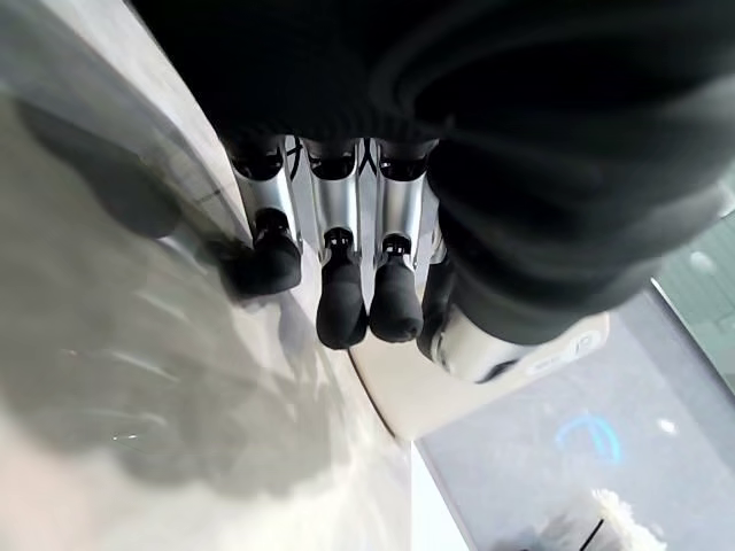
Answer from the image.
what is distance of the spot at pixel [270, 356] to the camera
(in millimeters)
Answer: 110 millimeters
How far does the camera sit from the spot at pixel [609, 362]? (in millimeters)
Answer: 429 millimeters
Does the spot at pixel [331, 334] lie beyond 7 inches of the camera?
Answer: nope
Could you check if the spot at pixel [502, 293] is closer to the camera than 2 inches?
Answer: nope
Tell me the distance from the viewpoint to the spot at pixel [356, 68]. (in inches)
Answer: 2.1 inches
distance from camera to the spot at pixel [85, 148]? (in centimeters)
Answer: 6.9 centimeters
